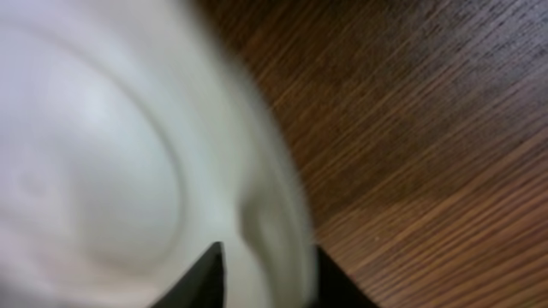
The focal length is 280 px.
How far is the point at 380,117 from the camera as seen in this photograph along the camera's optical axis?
93 mm

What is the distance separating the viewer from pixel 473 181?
0.103 m

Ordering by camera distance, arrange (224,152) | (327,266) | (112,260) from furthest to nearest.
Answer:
(112,260)
(224,152)
(327,266)

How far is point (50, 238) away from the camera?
12.1 cm

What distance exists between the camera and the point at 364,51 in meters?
0.083

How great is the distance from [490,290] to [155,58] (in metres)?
0.173

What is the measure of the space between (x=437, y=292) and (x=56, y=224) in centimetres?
17.5

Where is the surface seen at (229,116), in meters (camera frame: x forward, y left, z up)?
(0.090, 0.014, 0.012)

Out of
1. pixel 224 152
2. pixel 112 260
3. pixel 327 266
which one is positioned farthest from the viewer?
pixel 112 260

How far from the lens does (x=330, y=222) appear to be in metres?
0.114

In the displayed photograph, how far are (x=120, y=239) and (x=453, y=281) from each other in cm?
15.2

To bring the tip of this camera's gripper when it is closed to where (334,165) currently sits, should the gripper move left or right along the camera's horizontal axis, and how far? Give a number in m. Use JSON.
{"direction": "right", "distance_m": 0.023}

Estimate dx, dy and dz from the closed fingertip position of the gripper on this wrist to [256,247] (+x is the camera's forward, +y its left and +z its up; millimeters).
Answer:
(22, 6, -5)

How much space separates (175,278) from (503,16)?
0.515 feet

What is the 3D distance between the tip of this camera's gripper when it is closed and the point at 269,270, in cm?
3.3

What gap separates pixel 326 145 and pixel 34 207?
0.392ft

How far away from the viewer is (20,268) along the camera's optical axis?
0.432 feet

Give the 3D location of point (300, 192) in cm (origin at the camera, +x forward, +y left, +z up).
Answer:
(10.5, -1.1, -1.5)

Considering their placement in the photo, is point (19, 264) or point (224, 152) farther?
point (19, 264)

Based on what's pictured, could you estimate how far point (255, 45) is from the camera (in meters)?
0.083

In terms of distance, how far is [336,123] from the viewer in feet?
0.309

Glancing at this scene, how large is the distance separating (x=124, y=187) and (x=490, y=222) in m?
0.145

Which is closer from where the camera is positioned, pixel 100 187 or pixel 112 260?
pixel 100 187

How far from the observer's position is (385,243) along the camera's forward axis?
0.389 feet

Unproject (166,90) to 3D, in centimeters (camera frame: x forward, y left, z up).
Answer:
(8.6, 3.3, 2.0)

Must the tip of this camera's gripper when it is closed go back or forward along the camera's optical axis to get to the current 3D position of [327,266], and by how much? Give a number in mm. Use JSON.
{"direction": "back", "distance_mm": 22}

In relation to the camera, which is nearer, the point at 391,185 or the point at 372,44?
the point at 372,44
